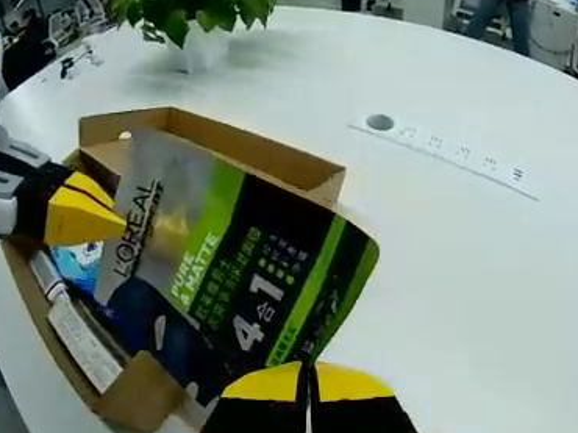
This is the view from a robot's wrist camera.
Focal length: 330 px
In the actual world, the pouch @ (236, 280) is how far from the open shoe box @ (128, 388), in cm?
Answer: around 12.2 cm
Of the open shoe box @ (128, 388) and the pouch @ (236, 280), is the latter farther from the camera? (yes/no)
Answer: no
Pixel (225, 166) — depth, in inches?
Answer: around 5.9 in
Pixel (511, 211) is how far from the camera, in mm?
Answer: around 325 mm
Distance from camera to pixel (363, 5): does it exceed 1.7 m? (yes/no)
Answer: yes
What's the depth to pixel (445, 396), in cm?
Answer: around 21.3 cm
